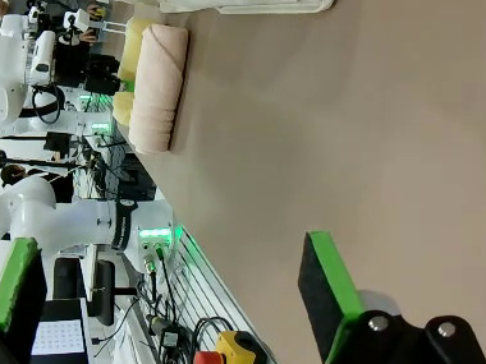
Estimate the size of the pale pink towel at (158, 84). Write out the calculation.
Actual size: about 21.1 cm
Edge pixels: (148, 152), (167, 26)
Size in the image = sqrt((167 - 148)^2 + (152 - 26)^2) = 127 px
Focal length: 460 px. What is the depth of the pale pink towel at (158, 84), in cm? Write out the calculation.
Depth = focal length * actual size / size in the image = 460 * 21.1 / 127 = 76.4 cm
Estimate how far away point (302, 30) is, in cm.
43.1
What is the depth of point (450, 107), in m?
0.255
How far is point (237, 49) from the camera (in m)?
0.569
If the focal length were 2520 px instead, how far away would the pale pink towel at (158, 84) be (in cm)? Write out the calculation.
Depth = focal length * actual size / size in the image = 2520 * 21.1 / 127 = 418.7 cm
